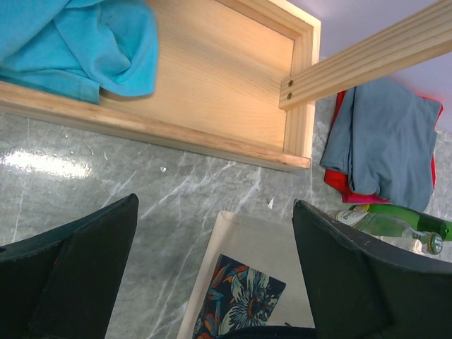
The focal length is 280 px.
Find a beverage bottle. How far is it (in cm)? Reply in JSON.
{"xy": [374, 224], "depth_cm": 40.2}
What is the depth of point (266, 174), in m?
0.430
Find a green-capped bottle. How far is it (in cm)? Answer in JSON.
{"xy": [421, 222], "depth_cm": 41.1}
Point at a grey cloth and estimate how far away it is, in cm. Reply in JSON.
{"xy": [382, 139], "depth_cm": 48.5}
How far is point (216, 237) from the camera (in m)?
0.379
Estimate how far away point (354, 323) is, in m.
0.077
